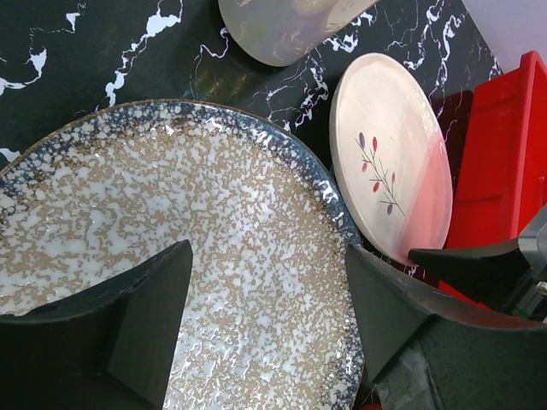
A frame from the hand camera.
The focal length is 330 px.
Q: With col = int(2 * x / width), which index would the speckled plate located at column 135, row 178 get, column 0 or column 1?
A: column 0
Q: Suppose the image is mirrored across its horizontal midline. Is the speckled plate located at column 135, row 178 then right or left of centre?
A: left
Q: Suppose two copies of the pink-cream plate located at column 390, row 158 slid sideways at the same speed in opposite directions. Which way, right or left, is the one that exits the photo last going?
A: left
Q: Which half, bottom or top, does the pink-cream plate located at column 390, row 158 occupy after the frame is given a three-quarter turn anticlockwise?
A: bottom
